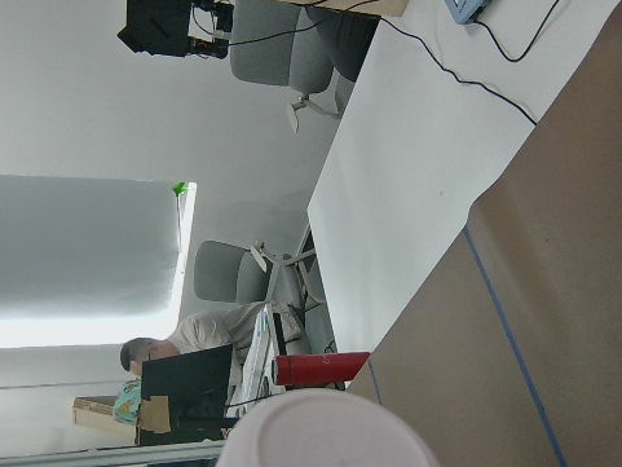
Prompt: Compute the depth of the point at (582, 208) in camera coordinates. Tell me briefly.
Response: The distance between the lens and the point at (582, 208) is 2.0 ft.

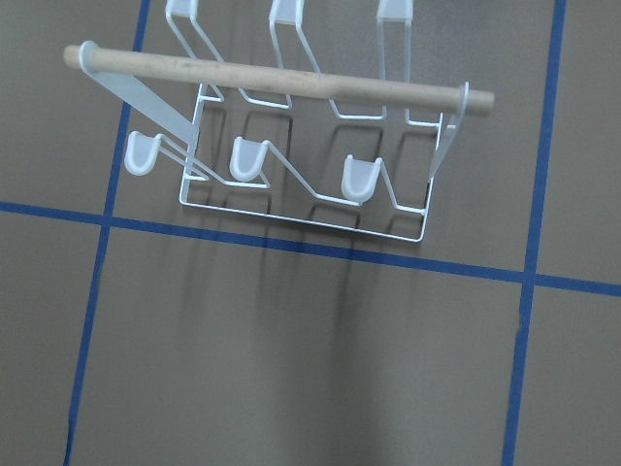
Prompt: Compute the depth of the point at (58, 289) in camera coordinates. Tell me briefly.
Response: The distance between the lens and the point at (58, 289) is 1.5 ft.

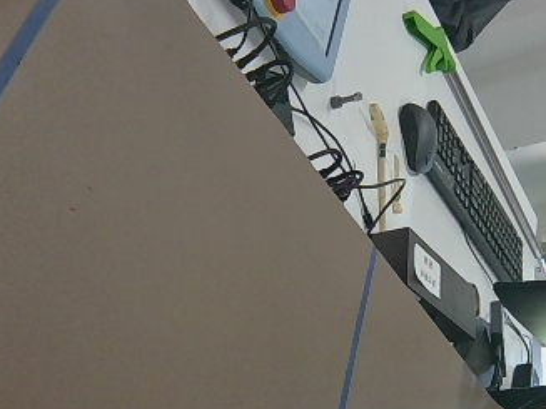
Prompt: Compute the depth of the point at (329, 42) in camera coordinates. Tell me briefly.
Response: The distance between the lens and the point at (329, 42) is 3.1 ft.

